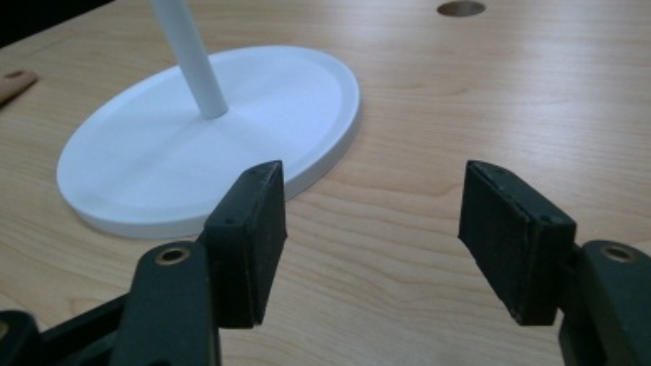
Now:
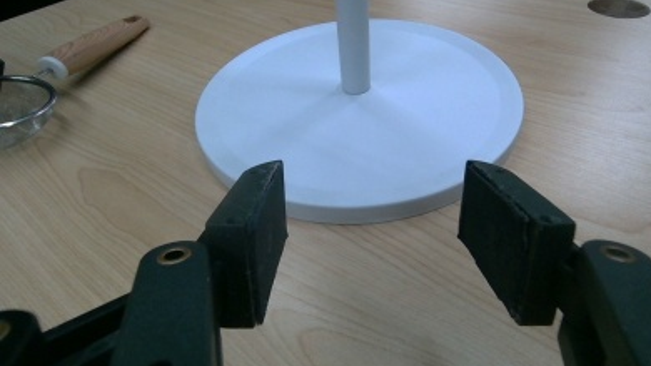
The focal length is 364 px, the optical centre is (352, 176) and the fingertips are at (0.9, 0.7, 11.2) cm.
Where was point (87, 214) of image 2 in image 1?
out of view
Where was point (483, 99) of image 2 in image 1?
[325, 104]
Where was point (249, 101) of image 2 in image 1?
[115, 140]
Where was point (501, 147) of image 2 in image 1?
[332, 143]
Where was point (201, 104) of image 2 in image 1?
[65, 151]
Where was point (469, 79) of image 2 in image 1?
[316, 88]
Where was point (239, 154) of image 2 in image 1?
[99, 191]
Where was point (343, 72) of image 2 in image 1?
[196, 100]
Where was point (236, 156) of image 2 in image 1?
[94, 193]
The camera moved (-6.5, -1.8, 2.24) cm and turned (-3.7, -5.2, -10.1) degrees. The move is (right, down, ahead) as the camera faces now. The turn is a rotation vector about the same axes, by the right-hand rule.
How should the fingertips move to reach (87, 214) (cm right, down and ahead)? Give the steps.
Match in image 1: out of view, so can't triangulate
Depth ~ 18.9 cm
Right of the camera = (x - centre x) * depth / focal length = (87 - 352) * 18.9 / 364 = -13.8 cm
Down from the camera = (y - centre y) * depth / focal length = (214 - 176) * 18.9 / 364 = 2.0 cm
From the fingertips = (right, down, depth) - fingertips = (-13.8, 2.0, 18.9) - (0.9, 0.7, 11.2) = (-14.7, 1.3, 7.7) cm
Is that point where the fingertips would close? no
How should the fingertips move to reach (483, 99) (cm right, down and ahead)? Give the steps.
Match in image 1: (325, 104)
Lens distortion: small
With the camera's turn undone = (325, 104) rotated by (3.7, 5.2, 10.1) degrees = (373, 79)
Parallax in x = 373 - 483 = -110 px
Pixels from centre = 373 - 352 = 21 px
Depth = (focal length * move right - pixels from centre * move ahead) / parallax = (364 * (-6.5) - 21 * 2.24) / (-110) = (-2366 - 47.04) / (-110) = -2413.04 / (-110) = 21.9 cm
Right of the camera = (x - centre x) * depth / focal length = (483 - 352) * 21.9 / 364 = 7.9 cm
Down from the camera = (y - centre y) * depth / focal length = (99 - 176) * 21.9 / 364 = -4.6 cm
From the fingertips = (right, down, depth) - fingertips = (7.9, -4.6, 21.9) - (0.9, 0.7, 11.2) = (7.0, -5.3, 10.7) cm
Is that point where the fingertips would close? no
